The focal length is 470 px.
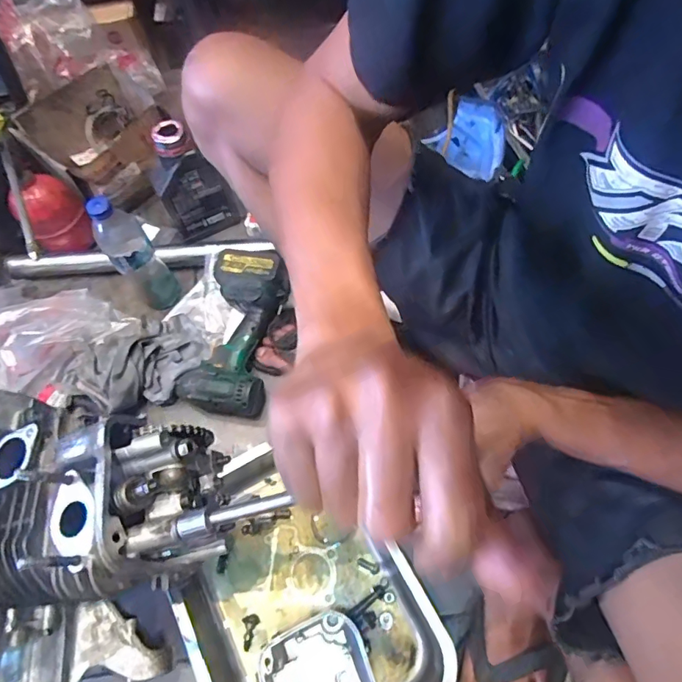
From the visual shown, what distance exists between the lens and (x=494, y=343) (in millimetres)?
468

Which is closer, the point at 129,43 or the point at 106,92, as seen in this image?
the point at 106,92

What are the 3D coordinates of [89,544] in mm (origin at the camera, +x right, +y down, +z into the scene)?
(-152, 123, 282)

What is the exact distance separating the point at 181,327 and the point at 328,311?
596 mm

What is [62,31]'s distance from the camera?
3.180ft

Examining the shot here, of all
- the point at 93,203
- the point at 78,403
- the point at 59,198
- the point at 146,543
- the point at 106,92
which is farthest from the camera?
the point at 106,92

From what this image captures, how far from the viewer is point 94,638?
0.39 meters

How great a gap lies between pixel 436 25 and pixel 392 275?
24.9cm

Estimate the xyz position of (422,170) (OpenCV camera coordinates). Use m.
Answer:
(0.081, -0.167, 0.458)

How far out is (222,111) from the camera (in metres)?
0.43

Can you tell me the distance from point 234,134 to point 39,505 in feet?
1.14

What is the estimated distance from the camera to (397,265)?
0.48 m

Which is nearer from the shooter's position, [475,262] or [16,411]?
[16,411]

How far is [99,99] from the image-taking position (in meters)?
0.90

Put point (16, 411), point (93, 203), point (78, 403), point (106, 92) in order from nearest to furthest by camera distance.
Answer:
1. point (16, 411)
2. point (93, 203)
3. point (78, 403)
4. point (106, 92)

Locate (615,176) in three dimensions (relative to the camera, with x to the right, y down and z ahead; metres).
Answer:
(0.140, -0.084, 0.237)

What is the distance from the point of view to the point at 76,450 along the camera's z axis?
1.000ft

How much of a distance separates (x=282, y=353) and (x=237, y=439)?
14.8cm

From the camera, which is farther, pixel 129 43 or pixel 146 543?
pixel 129 43

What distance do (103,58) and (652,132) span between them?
116.4 centimetres

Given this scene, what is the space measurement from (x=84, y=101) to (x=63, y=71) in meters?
0.15

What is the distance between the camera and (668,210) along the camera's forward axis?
23.8cm

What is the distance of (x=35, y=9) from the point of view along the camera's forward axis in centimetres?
94.4
